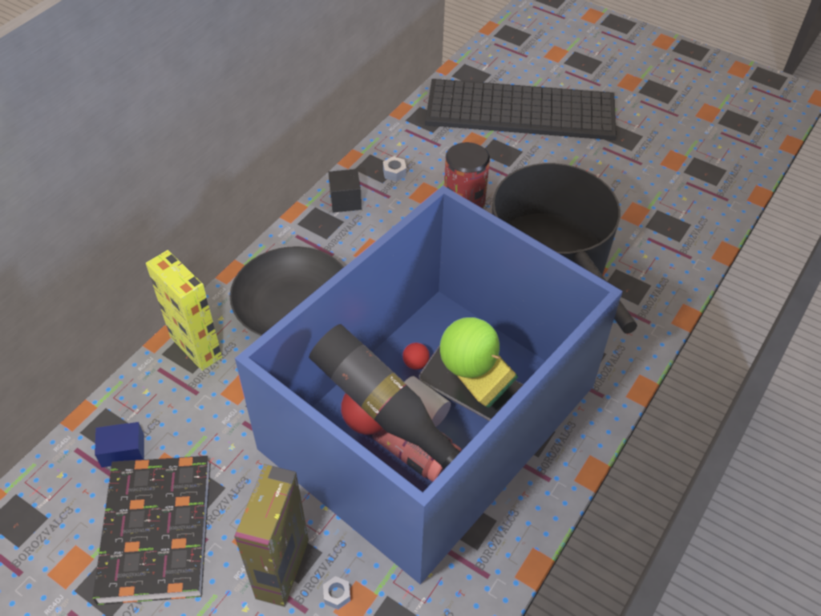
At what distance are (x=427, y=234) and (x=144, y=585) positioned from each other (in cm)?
60.3

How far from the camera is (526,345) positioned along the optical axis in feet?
4.477

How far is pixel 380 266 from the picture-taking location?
1235 mm

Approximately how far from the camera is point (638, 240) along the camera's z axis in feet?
4.981

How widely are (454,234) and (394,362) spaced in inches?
8.34

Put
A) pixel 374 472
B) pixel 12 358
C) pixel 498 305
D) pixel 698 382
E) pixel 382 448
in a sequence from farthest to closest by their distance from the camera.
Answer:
1. pixel 698 382
2. pixel 12 358
3. pixel 498 305
4. pixel 382 448
5. pixel 374 472

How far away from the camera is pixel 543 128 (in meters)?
1.675

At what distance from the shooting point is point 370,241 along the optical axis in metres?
1.511

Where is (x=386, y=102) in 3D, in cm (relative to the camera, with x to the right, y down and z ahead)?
(-6.0, -50.0, 218.1)

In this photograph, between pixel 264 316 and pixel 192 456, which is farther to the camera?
pixel 264 316

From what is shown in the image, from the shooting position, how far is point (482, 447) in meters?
1.027

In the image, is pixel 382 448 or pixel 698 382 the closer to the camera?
pixel 382 448

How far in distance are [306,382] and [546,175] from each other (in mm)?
546

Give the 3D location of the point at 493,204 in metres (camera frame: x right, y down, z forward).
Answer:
(0.130, -0.162, 1.405)

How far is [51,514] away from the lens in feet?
3.919

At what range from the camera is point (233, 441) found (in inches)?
49.88

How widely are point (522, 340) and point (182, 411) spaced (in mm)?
515
